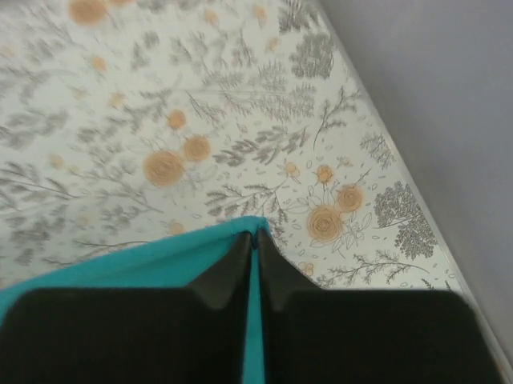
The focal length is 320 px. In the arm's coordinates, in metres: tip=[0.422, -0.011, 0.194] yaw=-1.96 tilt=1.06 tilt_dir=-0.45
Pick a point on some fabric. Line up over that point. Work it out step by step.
Fabric: pixel (159, 119)
Where the gripper would land: (237, 245)
Gap right in the image ≈ -0.086 m
Gap up in the image ≈ 0.134 m
Image right, in the arm's axes = (cos(yaw), sin(yaw)) = (cos(-1.96), sin(-1.96)) = (-0.379, -0.925)
Image up, in the arm's axes = (-sin(yaw), cos(yaw)) = (0.925, -0.379)
Move = gap right × image right + gap up × image up = -0.086 × (-0.379, -0.925) + 0.134 × (0.925, -0.379) = (0.157, 0.029) m
Target = tip + move = (0.422, -0.011) + (0.157, 0.029) = (0.579, 0.018) m
Length of the move = √(0.157² + 0.029²) = 0.160 m
Already lined up (within 0.02 m)? 0.160 ≥ 0.02, so no
